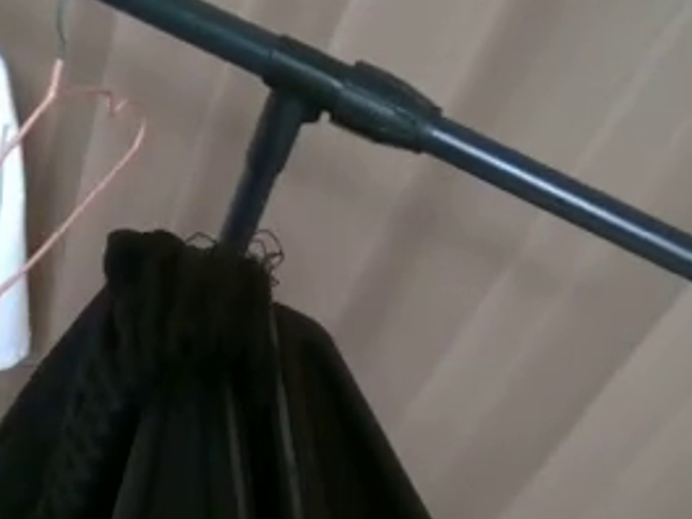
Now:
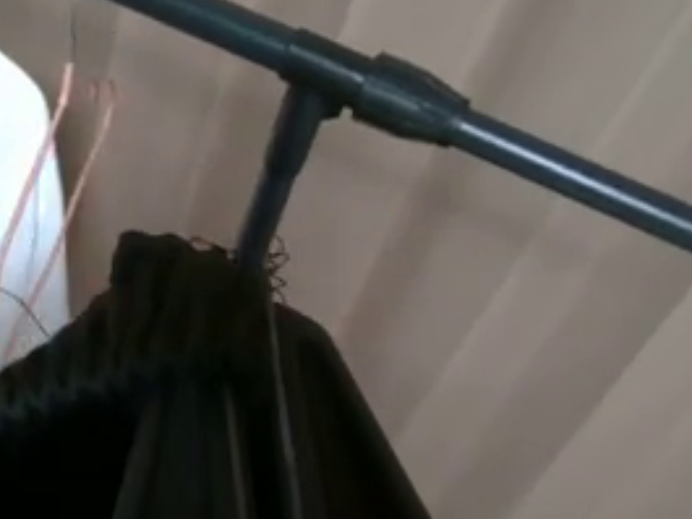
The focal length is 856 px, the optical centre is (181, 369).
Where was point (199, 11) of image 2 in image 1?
[188, 15]
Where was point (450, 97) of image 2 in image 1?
[422, 104]
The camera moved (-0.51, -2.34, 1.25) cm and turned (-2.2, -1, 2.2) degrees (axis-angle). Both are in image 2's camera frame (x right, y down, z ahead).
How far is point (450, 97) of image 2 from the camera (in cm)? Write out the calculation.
Match in image 1: (422, 104)
Lens distortion: small
Without the rotation = (422, 104) rotated by (2.2, 1, -2.2) degrees = (430, 57)
Disparity in y = 57 - 97 = -40 px
Pixels from centre = 57 - 369 = -312 px
Depth = (focal length * move down - pixels from centre * move ahead) / disparity = (856 * (-2.34) - (-312) * 1.25) / (-40) = (-2003.04 - (-390)) / (-40) = -1613.04 / (-40) = 40.3 cm
